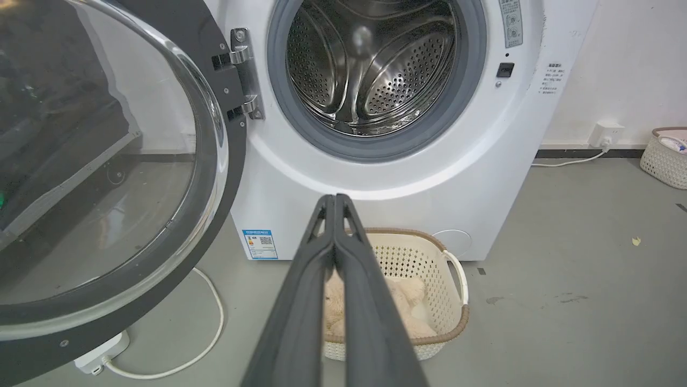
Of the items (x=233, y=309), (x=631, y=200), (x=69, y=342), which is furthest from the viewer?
(x=631, y=200)

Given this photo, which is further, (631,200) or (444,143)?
(631,200)

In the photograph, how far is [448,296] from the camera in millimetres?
498

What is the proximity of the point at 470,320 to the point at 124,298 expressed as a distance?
62.9cm

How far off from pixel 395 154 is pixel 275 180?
0.242m

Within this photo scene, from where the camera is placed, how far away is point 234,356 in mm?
533

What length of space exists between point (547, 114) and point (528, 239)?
47.9cm

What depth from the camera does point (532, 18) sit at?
356 mm

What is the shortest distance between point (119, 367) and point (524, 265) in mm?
979

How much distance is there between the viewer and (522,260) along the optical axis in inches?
27.46

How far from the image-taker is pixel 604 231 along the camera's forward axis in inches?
29.99

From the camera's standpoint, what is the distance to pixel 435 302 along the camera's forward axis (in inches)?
21.67

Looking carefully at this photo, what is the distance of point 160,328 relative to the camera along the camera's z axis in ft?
1.921

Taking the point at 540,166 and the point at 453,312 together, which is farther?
the point at 540,166

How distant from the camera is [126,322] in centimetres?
32.7

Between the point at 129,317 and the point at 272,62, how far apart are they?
413mm

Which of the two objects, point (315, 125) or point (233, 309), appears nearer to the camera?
point (315, 125)

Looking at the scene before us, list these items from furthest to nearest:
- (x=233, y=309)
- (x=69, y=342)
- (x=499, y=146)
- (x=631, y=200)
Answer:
1. (x=631, y=200)
2. (x=233, y=309)
3. (x=499, y=146)
4. (x=69, y=342)

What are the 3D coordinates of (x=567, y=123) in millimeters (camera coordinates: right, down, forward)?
(896, -259, 1001)

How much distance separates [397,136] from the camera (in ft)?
1.637

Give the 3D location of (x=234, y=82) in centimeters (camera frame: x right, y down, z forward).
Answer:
(-15.8, -15.8, 38.6)

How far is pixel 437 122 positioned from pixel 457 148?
0.223ft

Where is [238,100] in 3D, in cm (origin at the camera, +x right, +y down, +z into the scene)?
(-15.8, -13.4, 40.0)
